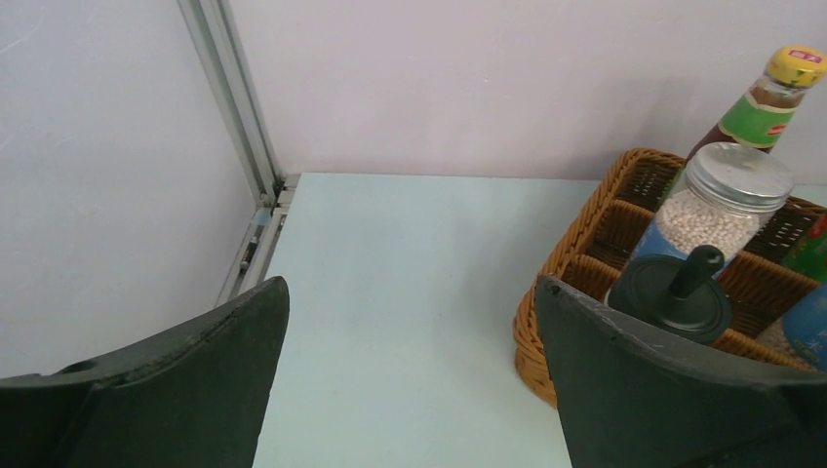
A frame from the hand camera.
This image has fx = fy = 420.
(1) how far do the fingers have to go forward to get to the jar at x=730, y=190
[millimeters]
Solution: 103
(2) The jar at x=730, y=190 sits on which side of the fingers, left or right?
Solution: right
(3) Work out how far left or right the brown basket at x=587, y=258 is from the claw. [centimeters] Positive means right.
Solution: 14.0
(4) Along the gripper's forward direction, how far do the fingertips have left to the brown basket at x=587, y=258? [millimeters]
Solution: 117
